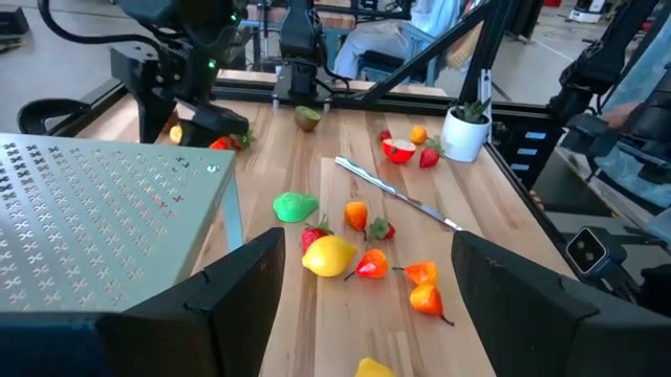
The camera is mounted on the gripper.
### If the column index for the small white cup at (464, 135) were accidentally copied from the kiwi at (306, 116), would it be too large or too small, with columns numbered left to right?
too small

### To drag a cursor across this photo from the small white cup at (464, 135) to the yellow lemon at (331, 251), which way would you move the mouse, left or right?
left

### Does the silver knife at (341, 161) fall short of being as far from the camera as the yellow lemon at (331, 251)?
no

